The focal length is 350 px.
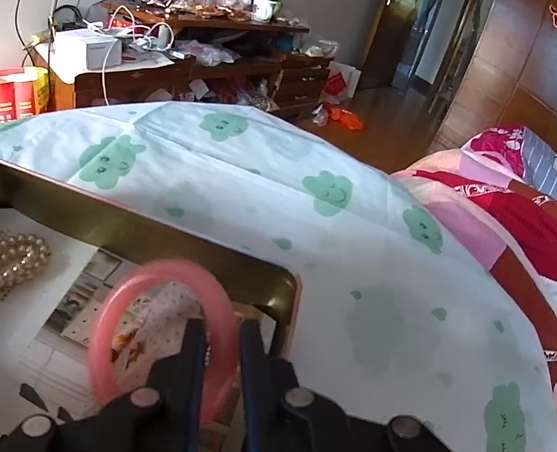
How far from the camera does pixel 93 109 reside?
0.977 ft

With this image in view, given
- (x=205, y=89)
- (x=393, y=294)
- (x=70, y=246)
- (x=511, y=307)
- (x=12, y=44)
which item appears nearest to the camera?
(x=70, y=246)

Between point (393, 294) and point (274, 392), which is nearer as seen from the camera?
point (274, 392)

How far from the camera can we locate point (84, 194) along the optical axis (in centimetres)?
16.2

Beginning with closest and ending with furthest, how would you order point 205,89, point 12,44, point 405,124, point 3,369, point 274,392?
point 274,392 → point 3,369 → point 12,44 → point 205,89 → point 405,124

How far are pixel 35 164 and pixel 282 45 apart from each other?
5.183 ft

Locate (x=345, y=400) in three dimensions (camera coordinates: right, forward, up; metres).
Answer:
(0.039, 0.171, -0.093)

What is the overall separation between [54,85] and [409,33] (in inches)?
139.64

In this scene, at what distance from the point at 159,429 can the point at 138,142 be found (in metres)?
0.26

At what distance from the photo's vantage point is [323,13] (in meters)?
2.09

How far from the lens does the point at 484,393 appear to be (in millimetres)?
194

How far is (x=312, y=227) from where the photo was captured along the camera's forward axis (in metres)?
0.27

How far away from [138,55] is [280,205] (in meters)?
1.00

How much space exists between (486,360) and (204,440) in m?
0.21

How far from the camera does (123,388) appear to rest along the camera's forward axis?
0.14 meters

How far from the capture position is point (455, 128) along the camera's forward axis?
2.63 metres

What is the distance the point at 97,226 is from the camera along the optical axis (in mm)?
178

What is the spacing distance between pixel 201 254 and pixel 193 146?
0.15 m

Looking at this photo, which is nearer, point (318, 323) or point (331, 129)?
point (318, 323)

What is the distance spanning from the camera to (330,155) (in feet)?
1.16

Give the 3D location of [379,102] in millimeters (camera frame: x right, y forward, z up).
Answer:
(974, 3073, 1147)

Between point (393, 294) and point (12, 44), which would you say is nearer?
point (393, 294)

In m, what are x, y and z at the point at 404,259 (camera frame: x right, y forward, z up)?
(0.102, 0.270, -0.026)
